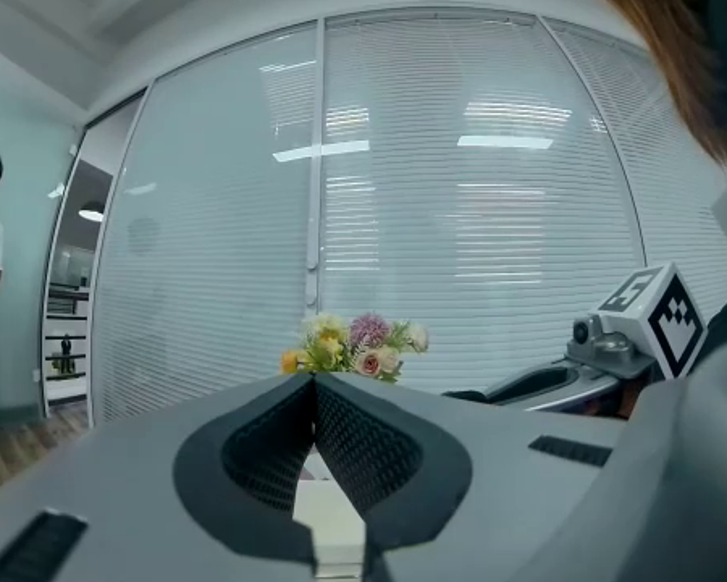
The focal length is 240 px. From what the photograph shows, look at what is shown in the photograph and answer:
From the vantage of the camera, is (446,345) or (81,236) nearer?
(446,345)

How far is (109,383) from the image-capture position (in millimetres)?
684

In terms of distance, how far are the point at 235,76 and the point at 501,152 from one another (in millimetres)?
1119

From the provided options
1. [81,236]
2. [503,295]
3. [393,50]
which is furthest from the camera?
[81,236]

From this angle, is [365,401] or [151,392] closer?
[365,401]

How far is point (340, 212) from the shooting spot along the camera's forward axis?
0.661m

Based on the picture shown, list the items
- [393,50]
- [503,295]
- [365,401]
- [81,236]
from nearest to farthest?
[365,401] → [503,295] → [393,50] → [81,236]

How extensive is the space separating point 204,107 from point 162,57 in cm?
86.2

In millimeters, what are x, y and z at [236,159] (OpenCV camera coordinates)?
(-435, -465, 701)

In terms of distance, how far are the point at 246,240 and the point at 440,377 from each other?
67.1 cm

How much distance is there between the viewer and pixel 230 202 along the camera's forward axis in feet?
2.267

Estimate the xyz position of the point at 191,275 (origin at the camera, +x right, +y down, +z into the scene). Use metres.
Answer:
(-0.569, -0.039, 0.685)

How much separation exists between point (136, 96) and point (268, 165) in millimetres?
1347

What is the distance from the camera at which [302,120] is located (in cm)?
69.3

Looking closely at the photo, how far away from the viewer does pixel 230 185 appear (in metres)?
0.696

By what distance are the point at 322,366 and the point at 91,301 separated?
1.195 meters

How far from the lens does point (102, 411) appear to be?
26.71 inches

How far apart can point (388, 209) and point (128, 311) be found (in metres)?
1.043

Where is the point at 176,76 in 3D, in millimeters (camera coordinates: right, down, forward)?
(-968, -1170, 769)

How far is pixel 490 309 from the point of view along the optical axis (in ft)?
2.045

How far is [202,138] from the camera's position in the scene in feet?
2.362

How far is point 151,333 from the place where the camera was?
68.3cm

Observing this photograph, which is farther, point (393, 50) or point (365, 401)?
point (393, 50)
